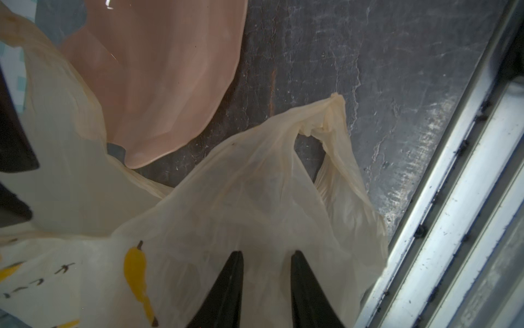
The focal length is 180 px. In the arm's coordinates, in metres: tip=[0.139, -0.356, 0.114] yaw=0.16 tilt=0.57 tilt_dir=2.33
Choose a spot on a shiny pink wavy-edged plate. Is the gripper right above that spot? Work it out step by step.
Shiny pink wavy-edged plate: at (153, 55)
Going straight down, the gripper lands at: (298, 209)
Error right in the image ≈ -0.191 m
Error up in the image ≈ 0.182 m
Image right, in the arm's axes = (cos(yaw), sin(yaw)) = (cos(0.16), sin(0.16)) = (0.987, 0.159)
Image up, in the arm's axes = (-sin(yaw), cos(yaw)) = (-0.159, 0.987)
Move = error right × image right + error up × image up = -0.191 × (0.987, 0.159) + 0.182 × (-0.159, 0.987) = (-0.217, 0.149) m
Target = tip + move = (0.139, -0.356) + (-0.217, 0.149) = (-0.078, -0.207) m
Distance to move = √((-0.217)² + 0.149²) = 0.263 m
Lined up (within 0.02 m)? 0.263 ≥ 0.02, so no
